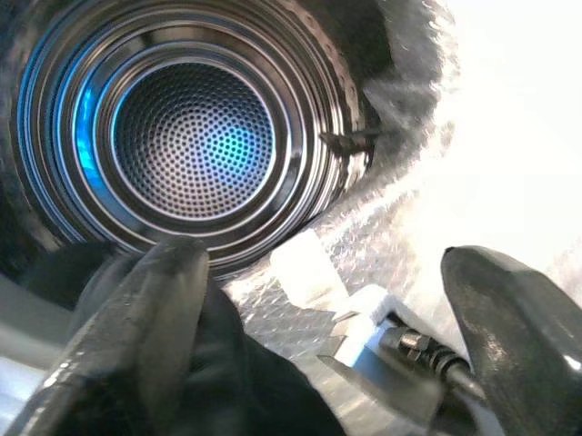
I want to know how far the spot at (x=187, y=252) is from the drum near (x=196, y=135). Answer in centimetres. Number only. 69.3
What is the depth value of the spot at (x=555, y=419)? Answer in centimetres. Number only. 6.1
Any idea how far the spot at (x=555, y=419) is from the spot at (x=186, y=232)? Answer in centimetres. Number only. 72.1
